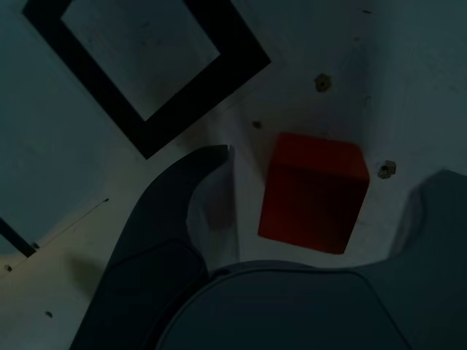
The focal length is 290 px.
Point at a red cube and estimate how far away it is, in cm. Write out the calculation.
Location: (314, 191)
Opposite edges: (266, 180), (362, 203)
Size in the image = sqrt((362 - 266)**2 + (203 - 180)**2) = 99 px
True size ~ 3.7 cm
Distance = focal length * true size / size in the image = 290 * 3.7 / 99 = 10.8 cm
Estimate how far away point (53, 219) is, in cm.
23.2
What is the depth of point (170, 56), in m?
0.146
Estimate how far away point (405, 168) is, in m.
0.140
